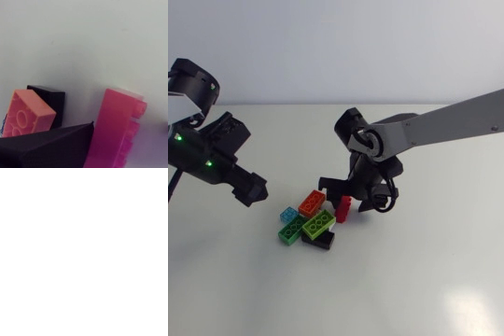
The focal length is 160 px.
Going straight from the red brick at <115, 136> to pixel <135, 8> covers 3.9 inches.
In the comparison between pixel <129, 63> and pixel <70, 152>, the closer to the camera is pixel <70, 152>.
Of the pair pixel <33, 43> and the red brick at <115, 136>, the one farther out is pixel <33, 43>.
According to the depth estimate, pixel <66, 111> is 5.7 inches from the camera.
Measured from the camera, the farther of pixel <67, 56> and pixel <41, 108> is pixel <67, 56>.
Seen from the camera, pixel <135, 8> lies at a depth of 4.6 inches.
